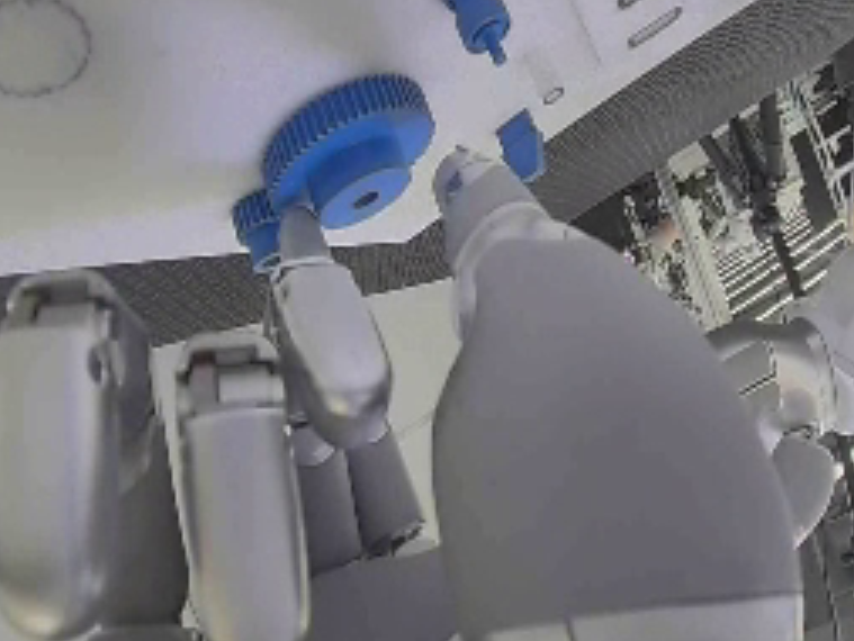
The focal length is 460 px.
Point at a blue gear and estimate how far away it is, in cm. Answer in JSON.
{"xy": [352, 150], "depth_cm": 14.1}
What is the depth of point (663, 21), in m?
0.17
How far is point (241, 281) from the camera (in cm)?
25.0
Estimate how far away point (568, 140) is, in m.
0.30
